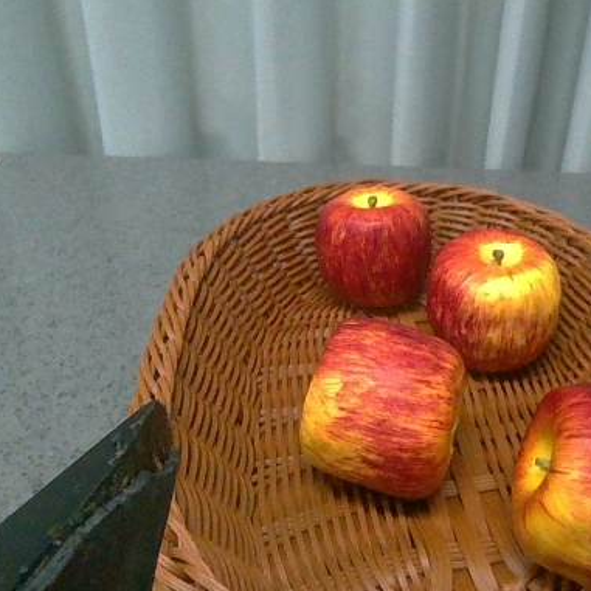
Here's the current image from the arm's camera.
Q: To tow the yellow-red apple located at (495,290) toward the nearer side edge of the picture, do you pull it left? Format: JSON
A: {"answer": "no"}
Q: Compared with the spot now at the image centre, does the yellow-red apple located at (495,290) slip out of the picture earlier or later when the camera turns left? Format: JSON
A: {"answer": "earlier"}
